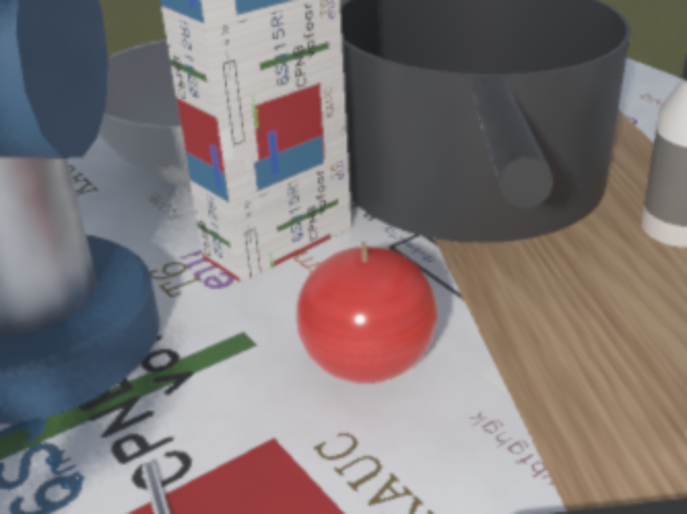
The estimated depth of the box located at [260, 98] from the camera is 498 mm.
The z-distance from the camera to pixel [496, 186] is 543 mm.
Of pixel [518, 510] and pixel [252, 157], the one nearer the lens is pixel [518, 510].
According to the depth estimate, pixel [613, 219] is 583 mm from the camera.
